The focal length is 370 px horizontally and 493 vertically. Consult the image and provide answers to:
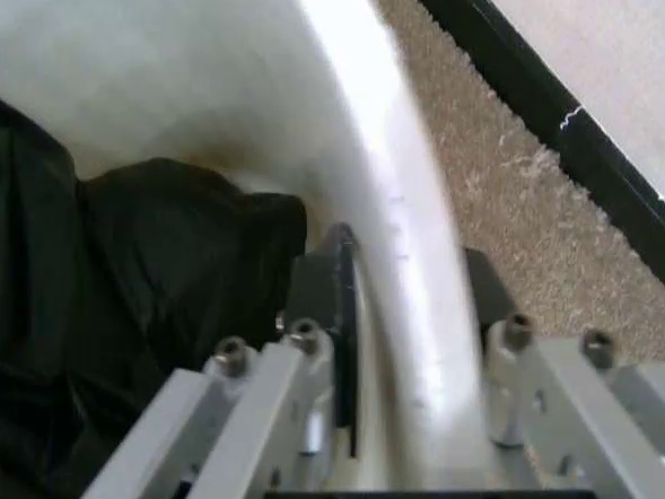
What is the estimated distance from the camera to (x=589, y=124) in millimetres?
257

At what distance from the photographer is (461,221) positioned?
31.8 centimetres

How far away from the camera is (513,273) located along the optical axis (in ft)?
1.024

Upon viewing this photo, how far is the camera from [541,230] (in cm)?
30.9

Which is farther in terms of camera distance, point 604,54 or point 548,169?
point 548,169

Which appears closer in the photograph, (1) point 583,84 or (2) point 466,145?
(1) point 583,84

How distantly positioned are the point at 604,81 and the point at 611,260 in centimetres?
13.0

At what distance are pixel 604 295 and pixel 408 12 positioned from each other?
0.817ft

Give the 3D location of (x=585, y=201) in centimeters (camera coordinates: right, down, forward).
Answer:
(21.4, -3.0, 30.2)

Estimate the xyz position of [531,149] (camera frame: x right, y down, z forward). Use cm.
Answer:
(17.2, -6.5, 30.9)

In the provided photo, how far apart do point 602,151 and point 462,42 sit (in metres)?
0.127

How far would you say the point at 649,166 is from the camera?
23.7cm

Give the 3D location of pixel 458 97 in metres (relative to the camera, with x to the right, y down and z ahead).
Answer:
(0.112, -0.100, 0.318)

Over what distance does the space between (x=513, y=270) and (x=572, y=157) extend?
8.2 cm

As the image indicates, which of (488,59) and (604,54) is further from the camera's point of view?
(488,59)

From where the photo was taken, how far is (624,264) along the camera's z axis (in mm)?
299

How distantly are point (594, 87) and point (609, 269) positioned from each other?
129 mm

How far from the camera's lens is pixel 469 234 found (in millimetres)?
317

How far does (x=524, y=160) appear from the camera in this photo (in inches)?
12.23

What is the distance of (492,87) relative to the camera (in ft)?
1.022

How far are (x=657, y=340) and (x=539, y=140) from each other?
0.521 feet
